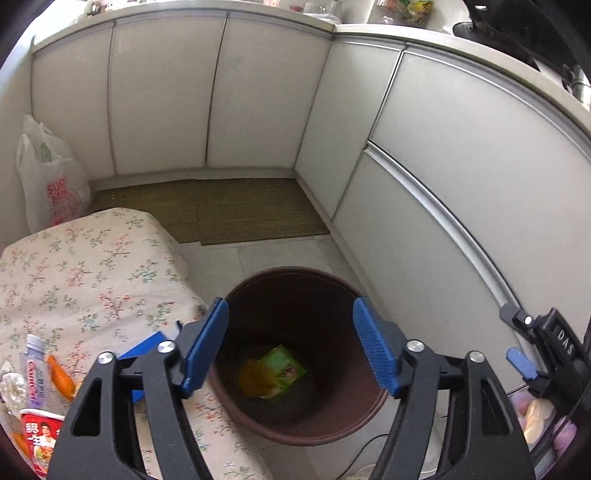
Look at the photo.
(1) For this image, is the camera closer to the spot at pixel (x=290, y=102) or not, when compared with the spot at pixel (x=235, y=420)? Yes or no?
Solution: no
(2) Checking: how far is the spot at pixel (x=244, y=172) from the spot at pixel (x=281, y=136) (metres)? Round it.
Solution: 0.24 meters
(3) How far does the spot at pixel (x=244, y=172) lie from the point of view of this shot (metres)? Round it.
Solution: 0.98 meters
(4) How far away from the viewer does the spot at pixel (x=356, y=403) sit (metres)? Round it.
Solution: 0.27 meters
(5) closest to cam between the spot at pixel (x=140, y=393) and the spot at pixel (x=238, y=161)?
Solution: the spot at pixel (x=140, y=393)
